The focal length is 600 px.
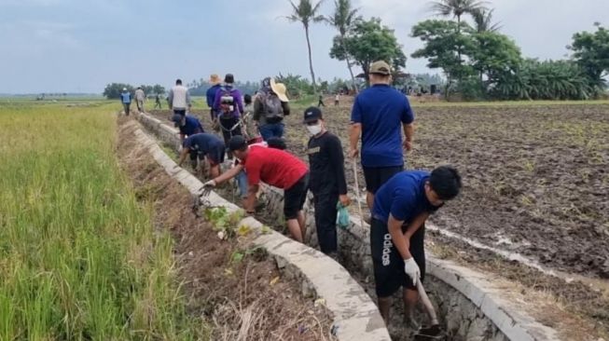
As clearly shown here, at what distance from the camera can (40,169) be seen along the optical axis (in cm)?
690

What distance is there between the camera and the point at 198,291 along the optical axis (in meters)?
3.99

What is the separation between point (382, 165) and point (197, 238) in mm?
1734

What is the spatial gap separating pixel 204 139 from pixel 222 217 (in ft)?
8.79

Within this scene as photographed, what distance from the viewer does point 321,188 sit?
4.50m

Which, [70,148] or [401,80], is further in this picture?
[401,80]

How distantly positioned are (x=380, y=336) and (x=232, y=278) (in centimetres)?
148

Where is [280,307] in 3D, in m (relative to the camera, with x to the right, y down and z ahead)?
(-0.14, 0.77, 3.38)

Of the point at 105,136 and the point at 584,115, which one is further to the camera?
the point at 584,115

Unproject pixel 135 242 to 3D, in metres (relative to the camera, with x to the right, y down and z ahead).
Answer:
(-1.19, 0.51, 4.22)

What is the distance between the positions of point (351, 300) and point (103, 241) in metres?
1.82

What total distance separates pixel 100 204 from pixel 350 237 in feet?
7.37

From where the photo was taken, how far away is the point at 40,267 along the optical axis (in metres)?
3.65

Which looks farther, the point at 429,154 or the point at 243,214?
the point at 429,154

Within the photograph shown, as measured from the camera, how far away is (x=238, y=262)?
4152 millimetres

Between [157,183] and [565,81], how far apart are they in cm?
3205

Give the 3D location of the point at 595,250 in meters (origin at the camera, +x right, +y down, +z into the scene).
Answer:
(2.21, 0.61, 4.57)

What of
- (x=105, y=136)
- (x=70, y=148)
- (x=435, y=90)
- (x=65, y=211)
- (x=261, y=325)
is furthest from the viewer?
(x=435, y=90)

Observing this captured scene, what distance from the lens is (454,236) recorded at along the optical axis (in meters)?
5.04

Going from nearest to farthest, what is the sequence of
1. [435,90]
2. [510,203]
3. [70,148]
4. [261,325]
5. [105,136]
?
1. [261,325]
2. [510,203]
3. [70,148]
4. [105,136]
5. [435,90]

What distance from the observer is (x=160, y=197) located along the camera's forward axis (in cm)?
701

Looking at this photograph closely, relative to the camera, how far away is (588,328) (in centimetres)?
291

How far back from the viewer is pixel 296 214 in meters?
4.94
